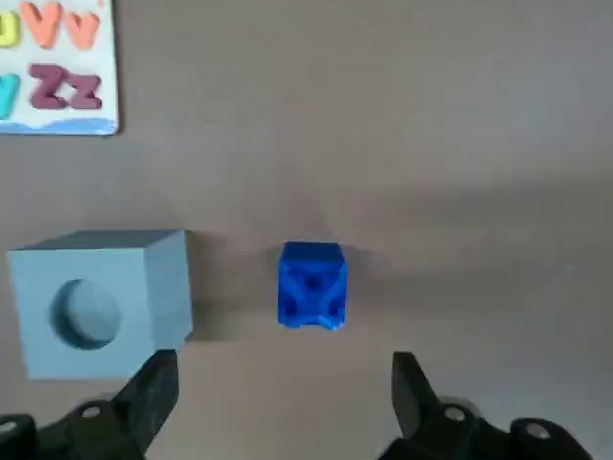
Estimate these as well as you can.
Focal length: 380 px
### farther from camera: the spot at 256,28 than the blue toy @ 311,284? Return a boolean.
true

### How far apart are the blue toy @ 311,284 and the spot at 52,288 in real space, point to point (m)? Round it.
0.17

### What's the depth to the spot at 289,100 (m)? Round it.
0.30

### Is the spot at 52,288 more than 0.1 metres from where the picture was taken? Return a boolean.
true

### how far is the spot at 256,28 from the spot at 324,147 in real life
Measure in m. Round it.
0.11

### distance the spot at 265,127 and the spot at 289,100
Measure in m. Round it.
0.03

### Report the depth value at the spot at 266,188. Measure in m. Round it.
0.31

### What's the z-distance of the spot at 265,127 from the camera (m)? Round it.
0.31

